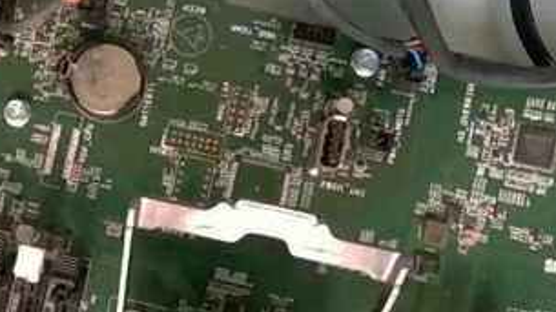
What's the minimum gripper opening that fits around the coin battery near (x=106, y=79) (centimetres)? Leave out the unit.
2.2

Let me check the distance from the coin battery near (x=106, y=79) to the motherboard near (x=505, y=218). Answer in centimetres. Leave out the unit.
11.8

